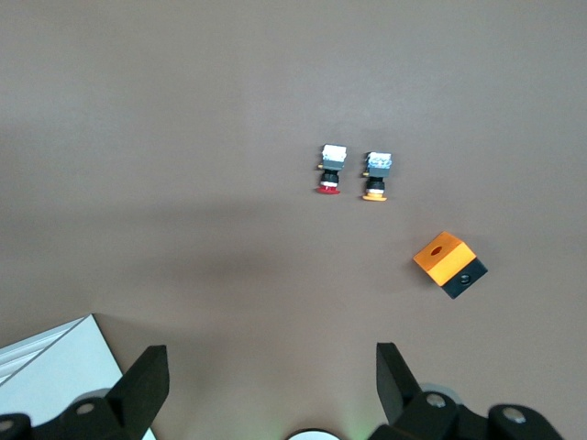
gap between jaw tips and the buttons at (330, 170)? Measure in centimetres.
43.2 cm
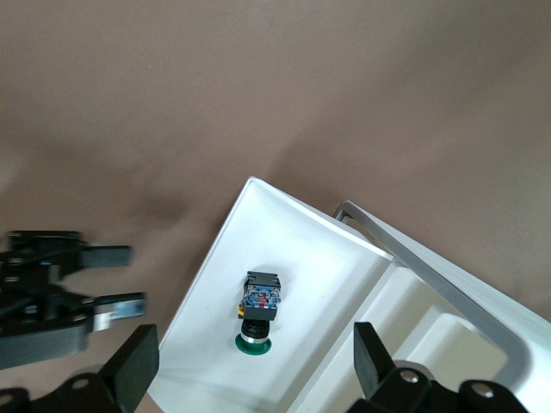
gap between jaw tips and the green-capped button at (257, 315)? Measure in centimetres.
17.2 cm
